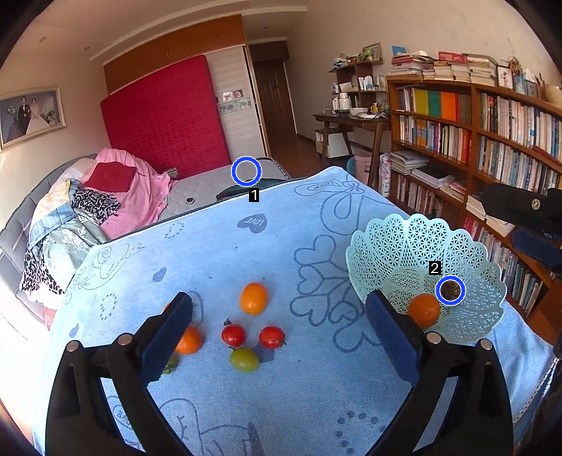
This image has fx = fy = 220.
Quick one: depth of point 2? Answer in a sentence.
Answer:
From where the picture was taken, point 2 is about 0.192m away.
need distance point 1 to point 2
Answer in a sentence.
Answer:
Measured in 3D, the distance from point 1 to point 2 is 1.892m.
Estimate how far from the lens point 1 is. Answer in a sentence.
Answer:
From the lens, point 1 is about 1.909m away.
